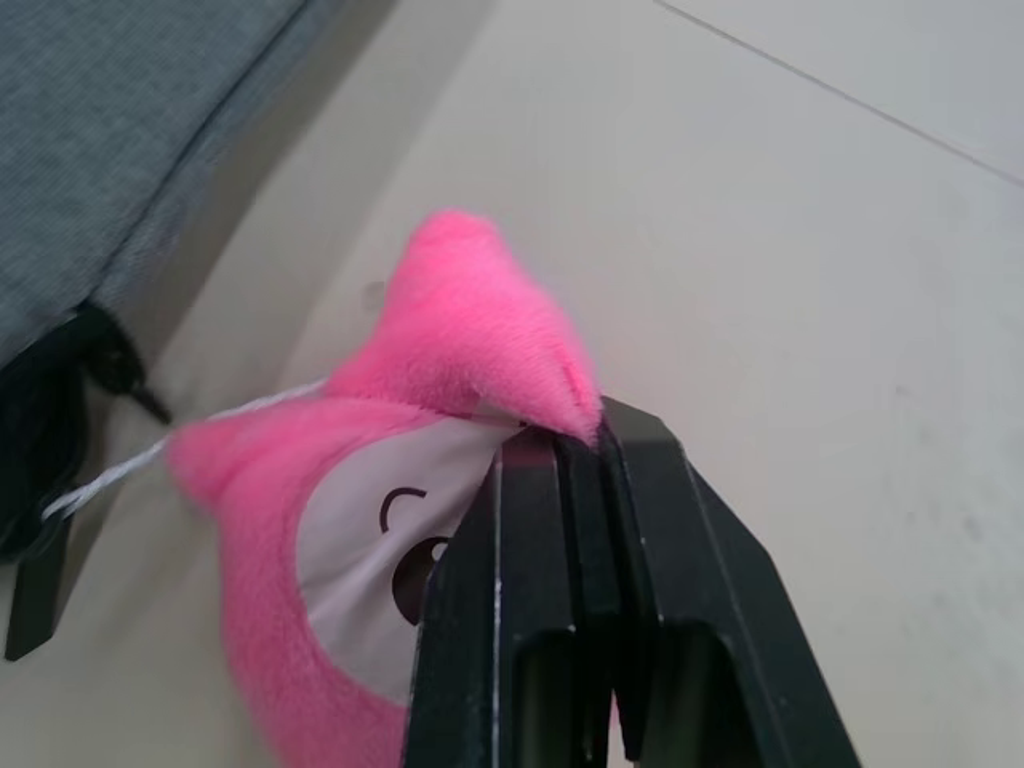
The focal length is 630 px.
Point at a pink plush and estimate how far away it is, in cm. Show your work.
Location: (336, 492)
Endpoints: (227, 649), (582, 348)
Size in the image = √((582 − 227)² + (649 − 348)²) = 465 px
Real size ≈ 7.2 cm
Depth = focal length × real size / size in the image = 630 × 7.2 / 465 = 9.8 cm
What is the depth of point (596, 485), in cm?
7.5
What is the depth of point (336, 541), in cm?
9.5
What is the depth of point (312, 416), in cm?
11.0
